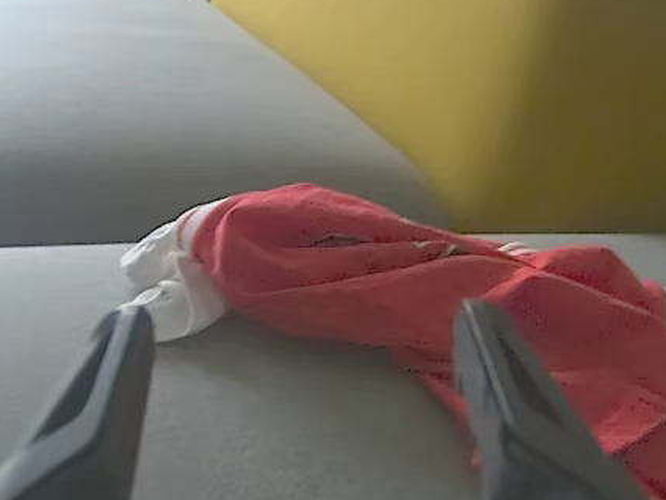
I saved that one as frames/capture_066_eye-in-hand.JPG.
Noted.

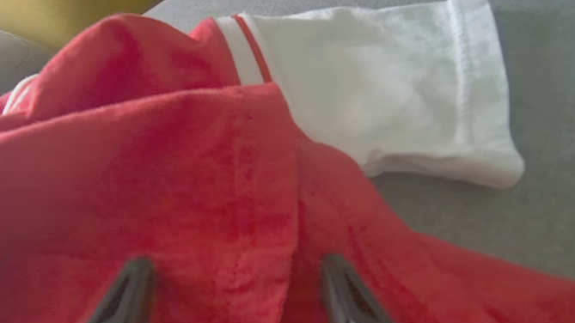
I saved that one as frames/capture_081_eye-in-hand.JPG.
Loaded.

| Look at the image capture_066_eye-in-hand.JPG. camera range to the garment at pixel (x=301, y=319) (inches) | 14.5 |
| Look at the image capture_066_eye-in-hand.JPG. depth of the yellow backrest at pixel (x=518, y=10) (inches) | 27.8 |
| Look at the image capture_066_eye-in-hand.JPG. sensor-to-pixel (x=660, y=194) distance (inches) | 30.9 |
